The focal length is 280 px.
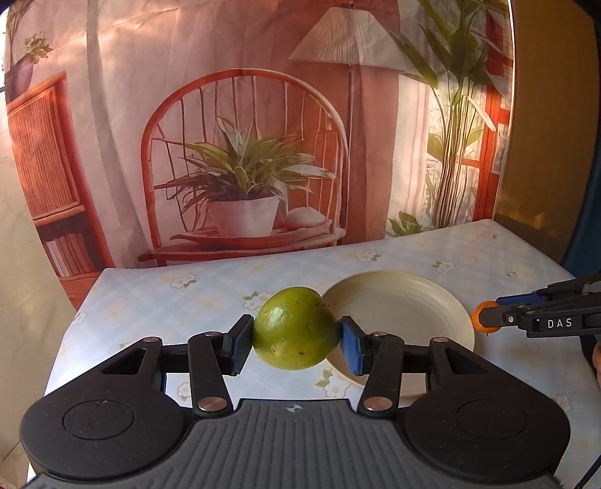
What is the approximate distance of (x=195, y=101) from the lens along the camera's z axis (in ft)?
1.372

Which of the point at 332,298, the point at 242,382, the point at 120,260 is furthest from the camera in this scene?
the point at 120,260

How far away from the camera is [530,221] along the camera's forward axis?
627mm

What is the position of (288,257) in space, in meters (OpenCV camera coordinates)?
(-0.011, 0.006, 0.478)

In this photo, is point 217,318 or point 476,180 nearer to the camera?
point 217,318

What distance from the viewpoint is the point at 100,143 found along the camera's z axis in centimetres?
41.1

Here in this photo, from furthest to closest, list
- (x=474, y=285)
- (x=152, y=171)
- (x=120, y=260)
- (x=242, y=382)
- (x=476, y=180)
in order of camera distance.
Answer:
(x=476, y=180) > (x=120, y=260) > (x=152, y=171) > (x=474, y=285) > (x=242, y=382)

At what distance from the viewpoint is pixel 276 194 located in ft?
1.784

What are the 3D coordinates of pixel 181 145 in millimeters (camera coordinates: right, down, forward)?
(-207, -199, 457)

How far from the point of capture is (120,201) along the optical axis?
485 millimetres

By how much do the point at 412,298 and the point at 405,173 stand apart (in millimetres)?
346

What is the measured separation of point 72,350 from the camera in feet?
0.945

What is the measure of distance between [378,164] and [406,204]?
5.32 inches

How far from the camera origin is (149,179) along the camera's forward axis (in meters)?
0.480

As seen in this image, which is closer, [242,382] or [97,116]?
[242,382]

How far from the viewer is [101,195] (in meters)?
0.465

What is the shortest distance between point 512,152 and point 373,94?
47.1 cm

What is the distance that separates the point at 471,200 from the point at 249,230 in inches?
23.08

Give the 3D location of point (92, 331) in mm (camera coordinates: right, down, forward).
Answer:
(-300, 115, 324)

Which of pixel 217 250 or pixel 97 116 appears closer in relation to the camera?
pixel 97 116

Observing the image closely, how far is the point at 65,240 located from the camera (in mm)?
486

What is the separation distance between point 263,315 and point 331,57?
1.600 feet

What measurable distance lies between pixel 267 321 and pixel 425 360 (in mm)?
74
